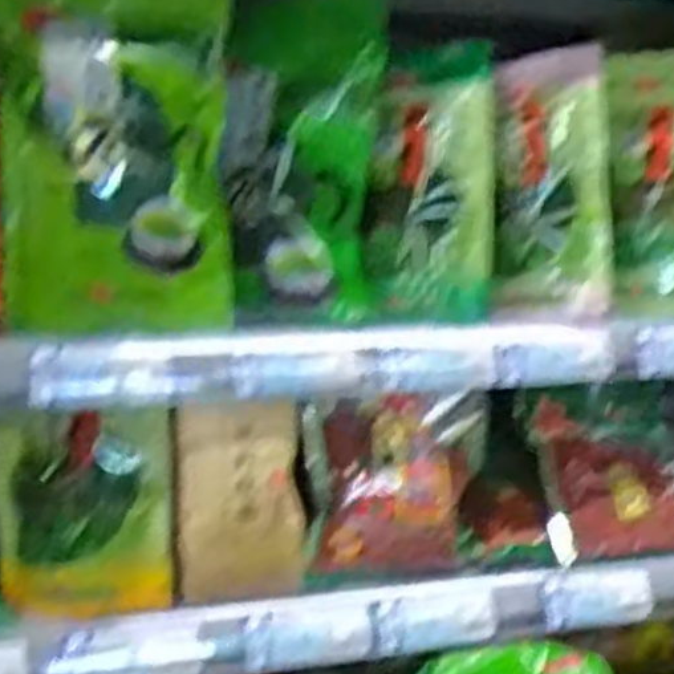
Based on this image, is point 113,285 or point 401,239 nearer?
point 113,285

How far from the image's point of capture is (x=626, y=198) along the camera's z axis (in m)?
0.871

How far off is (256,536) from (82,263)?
0.232m

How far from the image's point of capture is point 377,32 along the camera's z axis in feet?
2.575

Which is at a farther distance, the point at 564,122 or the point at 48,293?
the point at 564,122

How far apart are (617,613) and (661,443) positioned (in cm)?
18.6

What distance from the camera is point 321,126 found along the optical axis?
777 mm

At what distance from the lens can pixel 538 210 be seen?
0.836m

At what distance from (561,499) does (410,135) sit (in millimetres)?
334

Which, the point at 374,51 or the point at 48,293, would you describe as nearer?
the point at 48,293

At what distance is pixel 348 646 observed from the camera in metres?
0.771

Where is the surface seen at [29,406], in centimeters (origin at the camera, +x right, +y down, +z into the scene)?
(-21.2, 4.8, 69.8)

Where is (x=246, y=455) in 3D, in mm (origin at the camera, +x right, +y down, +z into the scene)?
(-66, 87, 738)

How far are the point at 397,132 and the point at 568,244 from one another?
0.568ft

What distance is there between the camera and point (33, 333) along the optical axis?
704mm

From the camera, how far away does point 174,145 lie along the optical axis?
743mm

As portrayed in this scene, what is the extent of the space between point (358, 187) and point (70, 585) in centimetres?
36.8

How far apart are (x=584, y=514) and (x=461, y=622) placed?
16.1cm

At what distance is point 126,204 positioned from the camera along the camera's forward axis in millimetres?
721

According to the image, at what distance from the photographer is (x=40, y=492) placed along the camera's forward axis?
2.482ft

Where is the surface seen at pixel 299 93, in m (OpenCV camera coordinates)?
(-0.029, -0.184, 0.781)
